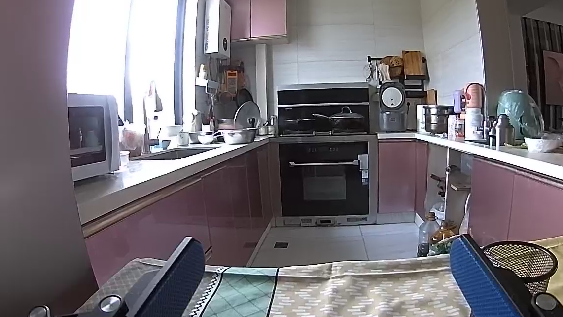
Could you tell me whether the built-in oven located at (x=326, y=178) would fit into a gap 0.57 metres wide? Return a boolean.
False
